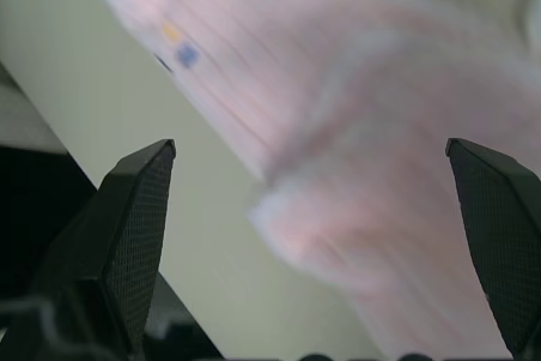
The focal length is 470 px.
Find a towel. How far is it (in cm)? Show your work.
Pixel: (375, 142)
Endpoints: (305, 272), (459, 11)
Size in the image = sqrt((459 - 305)^2 + (272 - 11)^2) = 303 px
Physical size ≈ 14.5 cm
Depth = focal length * physical size / size in the image = 470 * 14.5 / 303 = 22.5 cm
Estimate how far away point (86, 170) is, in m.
0.366
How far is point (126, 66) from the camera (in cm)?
33.7
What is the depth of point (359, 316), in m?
0.225
